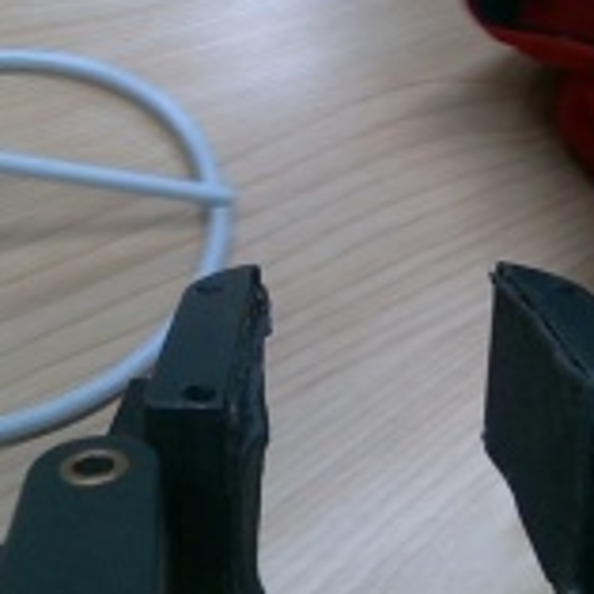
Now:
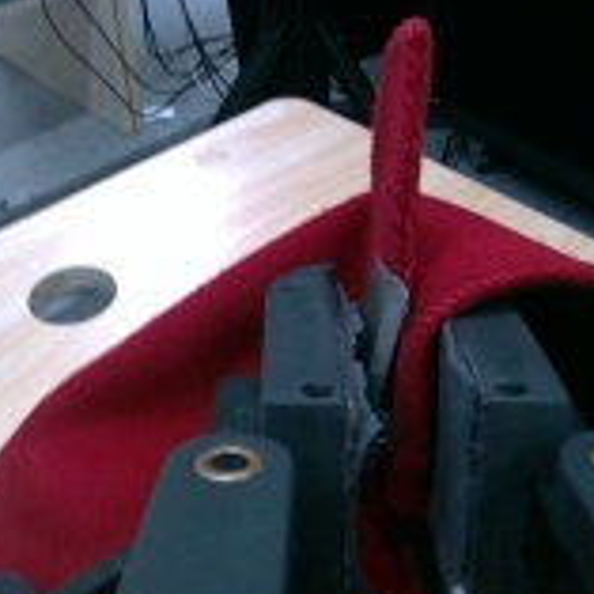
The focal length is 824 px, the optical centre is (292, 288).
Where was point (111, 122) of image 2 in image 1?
out of view
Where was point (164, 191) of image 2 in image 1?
out of view
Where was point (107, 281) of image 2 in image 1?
out of view
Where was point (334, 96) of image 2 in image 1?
out of view
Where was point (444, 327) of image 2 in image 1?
on the gripper
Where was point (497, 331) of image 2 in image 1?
on the gripper
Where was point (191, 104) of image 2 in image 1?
out of view
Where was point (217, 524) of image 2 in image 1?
on the gripper
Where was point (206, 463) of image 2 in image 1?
on the gripper
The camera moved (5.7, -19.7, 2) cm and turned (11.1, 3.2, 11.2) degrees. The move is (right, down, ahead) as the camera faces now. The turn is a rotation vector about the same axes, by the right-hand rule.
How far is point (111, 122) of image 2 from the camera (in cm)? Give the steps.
In image 1: out of view, so can't triangulate
Depth by eye ≈ 171.6 cm
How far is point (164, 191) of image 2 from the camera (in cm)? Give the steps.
In image 1: out of view, so can't triangulate
Depth by eye ≈ 53.7 cm
